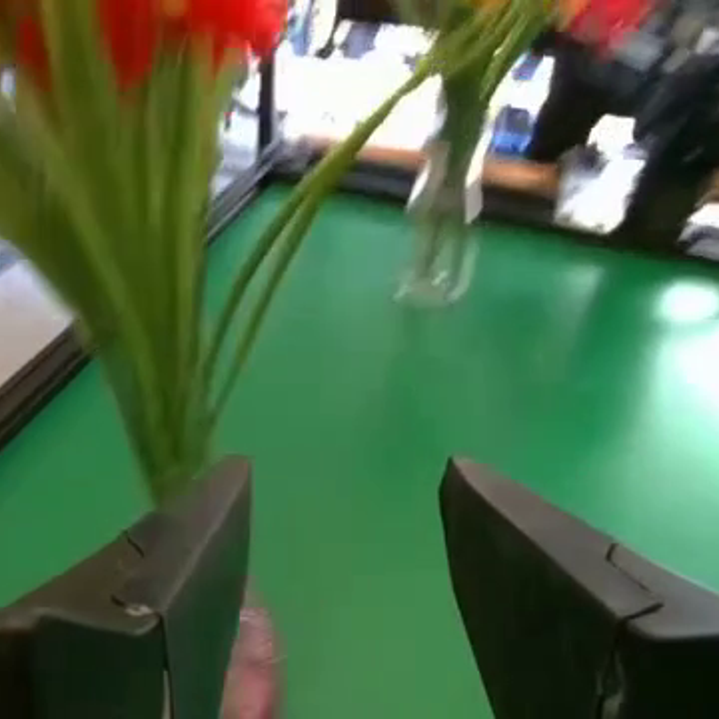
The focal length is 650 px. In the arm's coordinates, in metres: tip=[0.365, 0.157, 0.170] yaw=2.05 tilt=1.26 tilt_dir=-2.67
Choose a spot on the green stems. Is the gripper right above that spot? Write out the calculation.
Green stems: at (150, 340)
Going straight down, the gripper lands: below the image
Offset right in the image ≈ -0.046 m
Offset up in the image ≈ 0.060 m
Image right, in the arm's axes = (cos(yaw), sin(yaw)) = (cos(2.05), sin(2.05)) = (-0.461, 0.887)
Image up, in the arm's axes = (-sin(yaw), cos(yaw)) = (-0.887, -0.461)
Move = offset right · image right + offset up · image up = -0.046 · (-0.461, 0.887) + 0.060 · (-0.887, -0.461) = (-0.032, -0.068) m
Target = tip + move = (0.365, 0.157) + (-0.032, -0.068) = (0.333, 0.089) m
Length of the move = √((-0.032)² + (-0.068)²) = 0.075 m
Lined up (within 0.02 m)? 0.075 ≥ 0.02, so no
